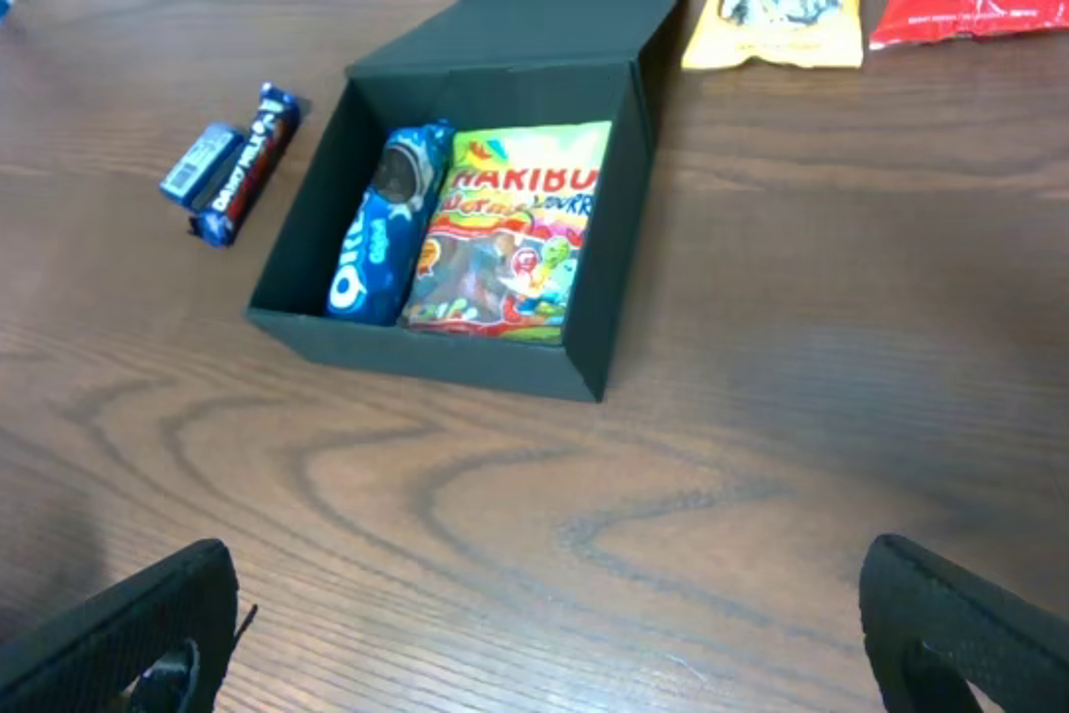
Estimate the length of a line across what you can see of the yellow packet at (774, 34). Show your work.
Actual span ≈ 10.5 cm
Edges: (693, 34), (862, 34)
Span in the image = 862 - 693 = 169 px
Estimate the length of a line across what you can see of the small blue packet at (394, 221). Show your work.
Actual span ≈ 4.4 cm
Edges: (359, 210), (425, 231)
Span in the image = √((425 - 359)² + (231 - 210)²) = 69 px
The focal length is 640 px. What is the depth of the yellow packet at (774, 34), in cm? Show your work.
Depth = focal length · actual span / span in the image = 640 · 10.5 / 169 = 39.8 cm
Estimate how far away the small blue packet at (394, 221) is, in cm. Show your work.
Depth = focal length · actual span / span in the image = 640 · 4.4 / 69 = 40.8 cm
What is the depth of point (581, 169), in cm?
41.1
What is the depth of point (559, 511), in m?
0.350
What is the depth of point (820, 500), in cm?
31.4
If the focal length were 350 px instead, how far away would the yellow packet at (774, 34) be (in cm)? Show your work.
Depth = focal length · actual span / span in the image = 350 · 10.5 / 169 = 21.7 cm
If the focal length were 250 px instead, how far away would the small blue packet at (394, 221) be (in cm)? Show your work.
Depth = focal length · actual span / span in the image = 250 · 4.4 / 69 = 15.9 cm
